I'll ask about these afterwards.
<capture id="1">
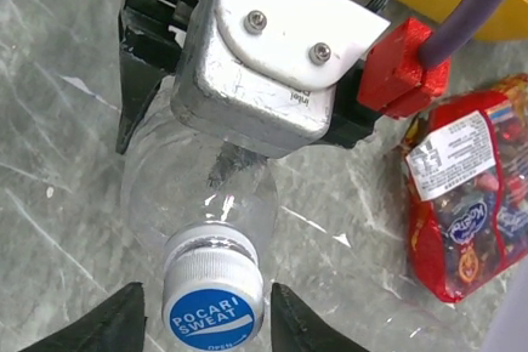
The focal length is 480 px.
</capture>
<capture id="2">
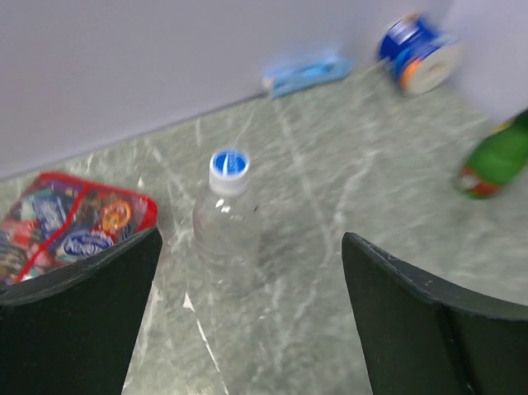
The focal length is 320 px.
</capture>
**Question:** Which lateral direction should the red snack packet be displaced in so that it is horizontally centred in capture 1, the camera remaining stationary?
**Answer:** left

